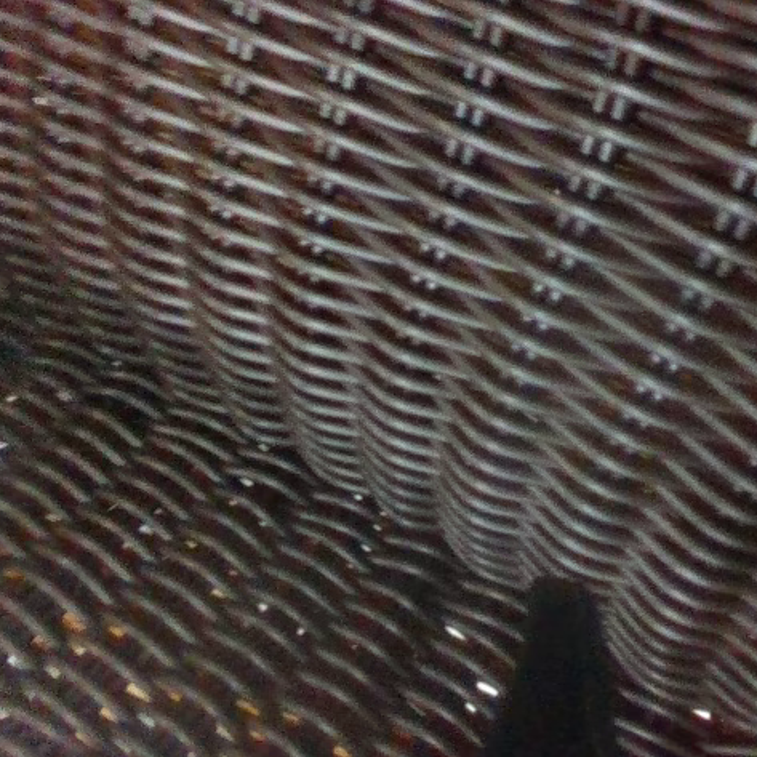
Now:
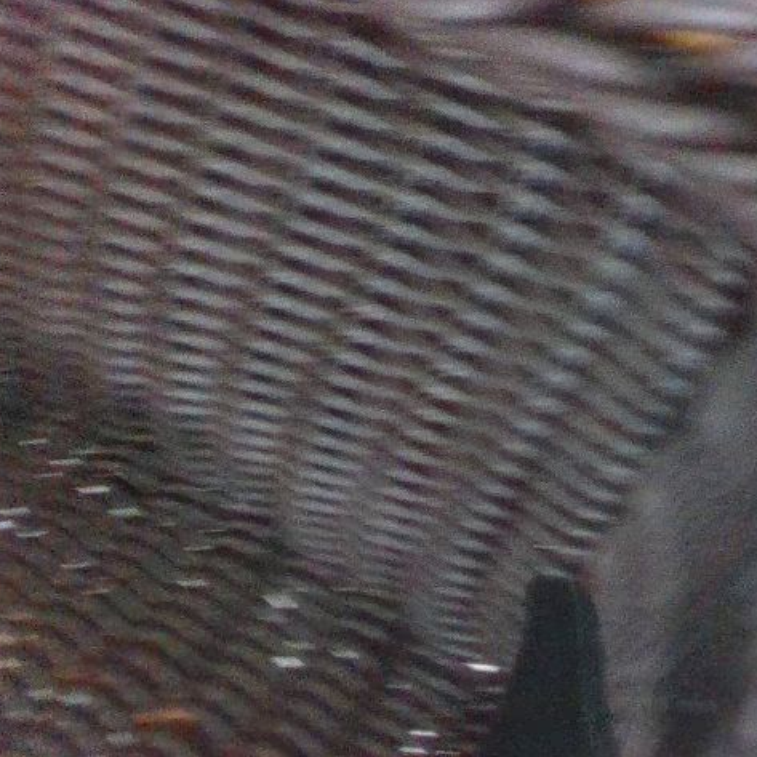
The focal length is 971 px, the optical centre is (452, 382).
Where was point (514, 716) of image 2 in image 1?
on the gripper
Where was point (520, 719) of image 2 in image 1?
on the gripper
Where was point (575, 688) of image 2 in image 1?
on the gripper
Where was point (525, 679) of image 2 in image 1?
on the gripper
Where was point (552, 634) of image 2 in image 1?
on the gripper
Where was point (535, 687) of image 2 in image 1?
on the gripper
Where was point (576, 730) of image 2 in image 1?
on the gripper
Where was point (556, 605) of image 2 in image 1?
on the gripper
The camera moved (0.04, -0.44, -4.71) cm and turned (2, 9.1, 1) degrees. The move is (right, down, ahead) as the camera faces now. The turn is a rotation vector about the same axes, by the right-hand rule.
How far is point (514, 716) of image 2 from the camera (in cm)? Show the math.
In image 1: it moves with the camera, so can't triangulate
Estimated depth ≈ 9.1 cm
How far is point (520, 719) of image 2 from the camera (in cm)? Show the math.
In image 1: it moves with the camera, so can't triangulate
Estimated depth ≈ 9.0 cm
